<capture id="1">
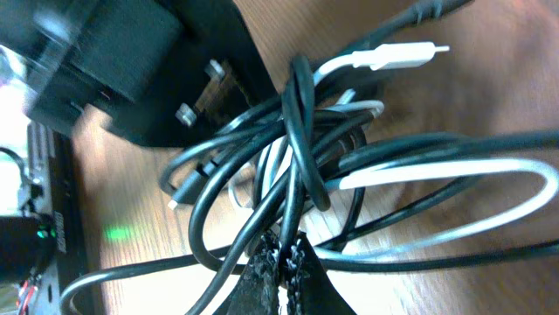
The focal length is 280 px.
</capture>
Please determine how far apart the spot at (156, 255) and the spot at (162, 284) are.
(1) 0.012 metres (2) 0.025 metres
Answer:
2
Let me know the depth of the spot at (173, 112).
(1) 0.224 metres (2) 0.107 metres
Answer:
2
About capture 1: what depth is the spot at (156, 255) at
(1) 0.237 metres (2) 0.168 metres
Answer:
1
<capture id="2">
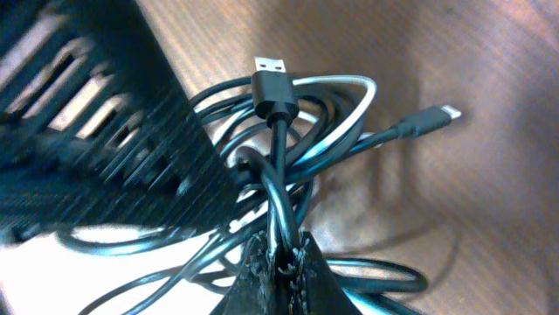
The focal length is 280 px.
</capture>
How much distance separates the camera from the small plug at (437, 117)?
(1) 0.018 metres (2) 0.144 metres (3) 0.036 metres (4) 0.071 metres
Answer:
2
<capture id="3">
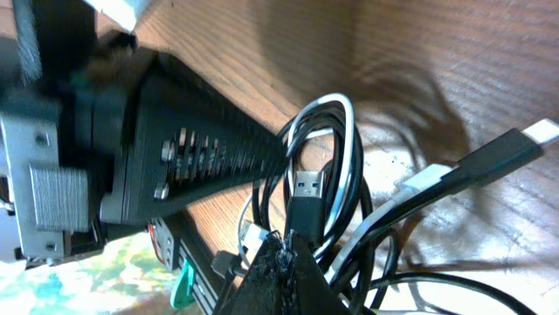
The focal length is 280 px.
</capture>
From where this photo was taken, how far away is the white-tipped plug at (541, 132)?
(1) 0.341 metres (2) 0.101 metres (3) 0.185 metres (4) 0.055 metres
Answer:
2
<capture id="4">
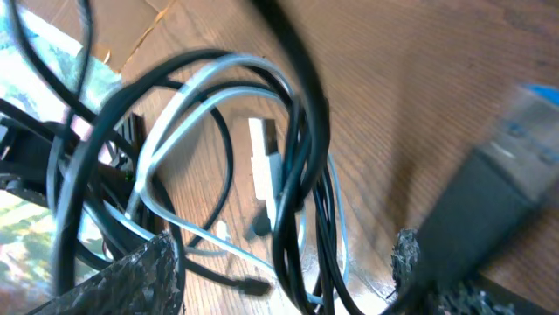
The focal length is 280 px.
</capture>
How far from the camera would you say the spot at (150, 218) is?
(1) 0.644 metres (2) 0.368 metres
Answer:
2
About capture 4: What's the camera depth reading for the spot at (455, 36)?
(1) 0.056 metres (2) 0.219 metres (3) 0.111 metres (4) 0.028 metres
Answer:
2
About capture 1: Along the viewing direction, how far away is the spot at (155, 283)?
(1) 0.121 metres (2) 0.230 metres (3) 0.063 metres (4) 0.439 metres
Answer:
2
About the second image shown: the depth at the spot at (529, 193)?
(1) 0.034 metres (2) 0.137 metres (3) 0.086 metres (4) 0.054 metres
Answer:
2
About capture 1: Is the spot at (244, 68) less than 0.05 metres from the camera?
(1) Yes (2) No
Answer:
2
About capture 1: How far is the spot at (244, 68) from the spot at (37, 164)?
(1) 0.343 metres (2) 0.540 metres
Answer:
1
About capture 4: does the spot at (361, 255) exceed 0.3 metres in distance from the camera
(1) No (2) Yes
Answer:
1
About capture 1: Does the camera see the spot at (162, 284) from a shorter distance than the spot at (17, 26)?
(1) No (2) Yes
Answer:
1
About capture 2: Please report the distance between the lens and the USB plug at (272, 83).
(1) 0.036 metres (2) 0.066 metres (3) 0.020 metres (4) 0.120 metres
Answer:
4
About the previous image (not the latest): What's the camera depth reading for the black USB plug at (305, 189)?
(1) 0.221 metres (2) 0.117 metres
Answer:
2
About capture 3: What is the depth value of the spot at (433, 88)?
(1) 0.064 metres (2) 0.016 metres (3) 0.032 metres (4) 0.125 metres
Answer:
4
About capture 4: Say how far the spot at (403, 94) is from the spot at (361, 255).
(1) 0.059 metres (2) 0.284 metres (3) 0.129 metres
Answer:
3
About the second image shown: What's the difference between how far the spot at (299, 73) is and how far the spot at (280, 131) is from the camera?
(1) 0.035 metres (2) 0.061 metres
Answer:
2
